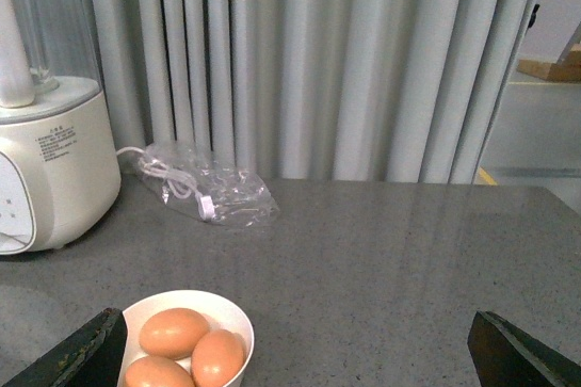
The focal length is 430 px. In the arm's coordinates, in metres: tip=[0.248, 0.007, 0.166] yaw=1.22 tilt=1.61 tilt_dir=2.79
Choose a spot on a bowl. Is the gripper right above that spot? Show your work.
Bowl: at (188, 357)
Going straight down, the gripper lands: below the image
Offset right in the image: about -0.070 m
Offset up in the image: about 0.184 m
Image right, in the arm's axes = (cos(yaw), sin(yaw)) = (cos(1.22), sin(1.22)) = (0.344, 0.939)
Image up, in the arm's axes = (-sin(yaw), cos(yaw)) = (-0.939, 0.344)
Move = offset right * image right + offset up * image up = -0.070 * (0.344, 0.939) + 0.184 * (-0.939, 0.344) = (-0.197, -0.002) m
Target = tip + move = (0.248, 0.007) + (-0.197, -0.002) = (0.051, 0.005) m
Distance to move = sqrt((-0.197)^2 + (-0.002)^2) = 0.197 m
Lined up (within 0.02 m)? 0.197 >= 0.02, so no
